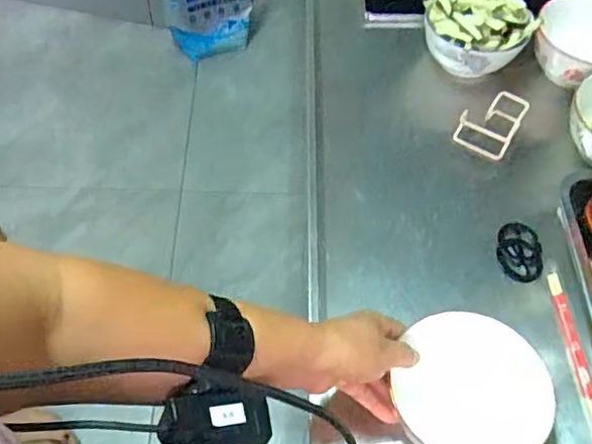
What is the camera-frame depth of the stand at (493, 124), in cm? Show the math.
Opposite edges: (507, 91), (475, 156)
Real size parallel to the image plane ≈ 8.8 cm
Size in pixels = √((507 − 475)² + (156 − 91)²) = 72 px
Focal length ≈ 610 px
Distance from the camera = focal length × real size / size in pixels = 610 × 8.8 / 72 = 74.6 cm
